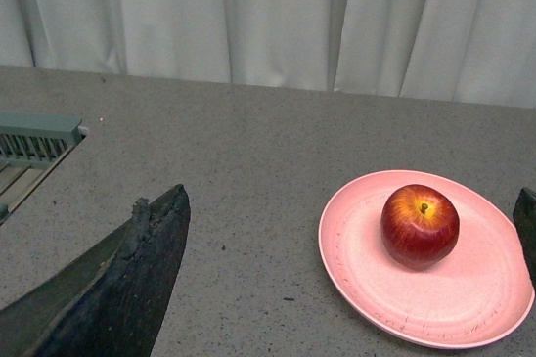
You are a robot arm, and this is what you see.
Would an arrow drawn from the gripper pointing away from the apple aim to the right or left? Answer: left
Ignoring the half of the frame that the part of the plate @ column 470, row 300 is missing from, which half remains to look at, right or left? Answer: right
Relative to the plate @ column 470, row 300, is the camera's pointing error a leftward one? Answer: yes
Turning the photo 90 degrees so its right edge becomes the bottom, would the apple be below or above the gripper? Answer: below
